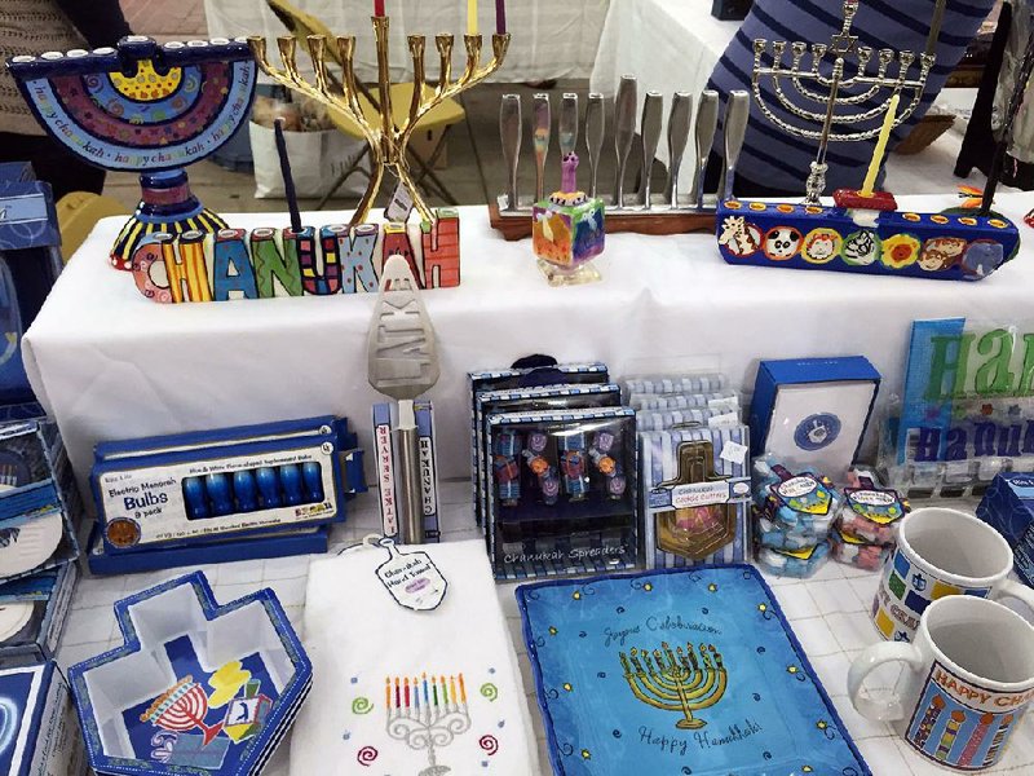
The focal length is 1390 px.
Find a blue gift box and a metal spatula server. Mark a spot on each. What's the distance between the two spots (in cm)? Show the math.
Blue gift box: pixel (813, 410), depth: about 124.0 cm
Metal spatula server: pixel (403, 374), depth: about 119.1 cm
Gap in the image plane: about 36.3 cm
Depth gap = 124.0 - 119.1 = 4.9 cm
Straight-line distance = sqrt(gap in the image plane^2 + depth gap^2) = sqrt(36.3^2 + 4.9^2) = 36.6 cm
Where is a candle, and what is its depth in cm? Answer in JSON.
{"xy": [879, 148], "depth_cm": 123.6}
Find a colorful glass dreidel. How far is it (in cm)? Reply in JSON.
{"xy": [568, 232], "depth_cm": 121.9}
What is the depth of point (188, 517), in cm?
116.4
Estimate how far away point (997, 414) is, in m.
1.264
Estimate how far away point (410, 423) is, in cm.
116.6
